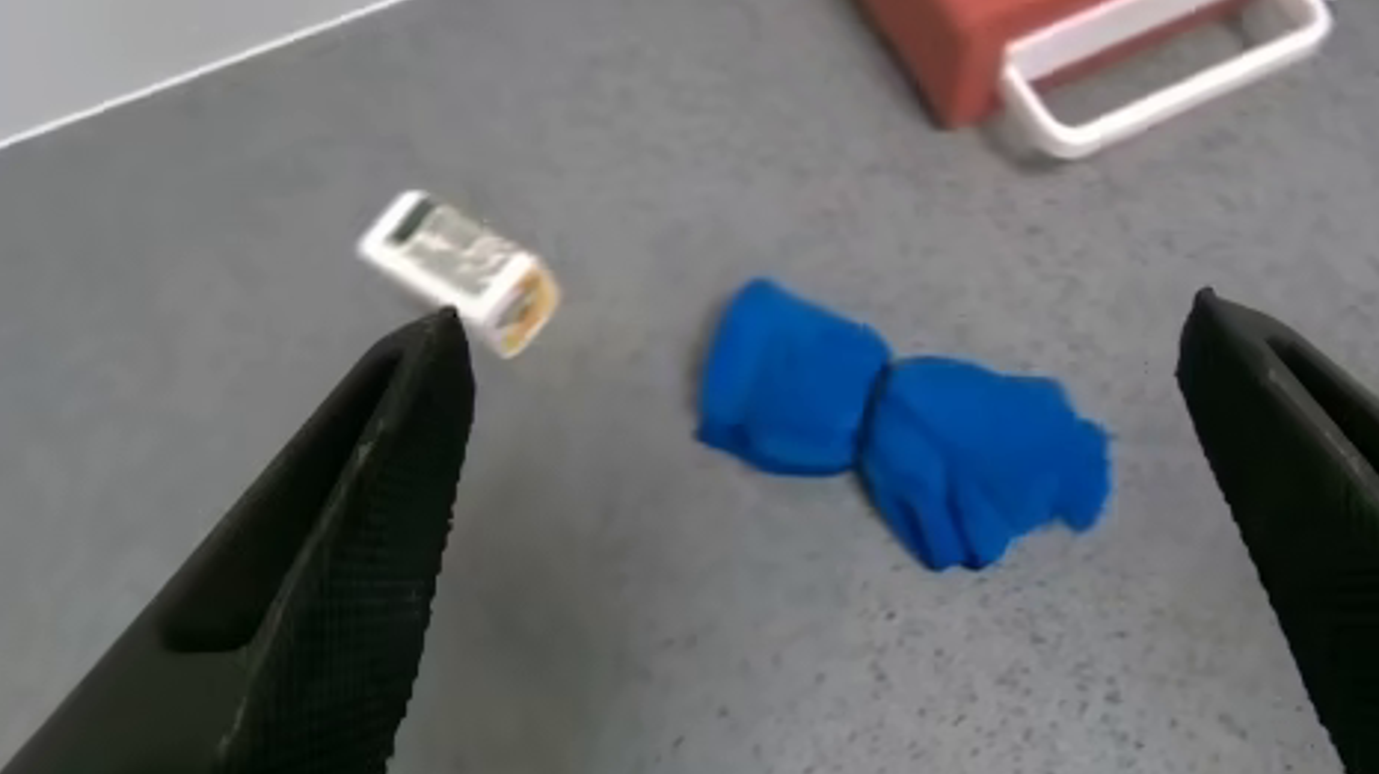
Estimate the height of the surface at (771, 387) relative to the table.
About 4cm.

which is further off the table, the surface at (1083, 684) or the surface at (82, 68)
The surface at (82, 68).

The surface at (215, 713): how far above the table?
About 34cm.

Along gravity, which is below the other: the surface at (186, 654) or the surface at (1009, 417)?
The surface at (1009, 417).

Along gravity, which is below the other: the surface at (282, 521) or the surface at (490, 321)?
The surface at (490, 321).

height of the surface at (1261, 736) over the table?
About 0cm.

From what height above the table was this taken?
About 41cm.

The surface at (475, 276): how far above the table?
About 4cm.

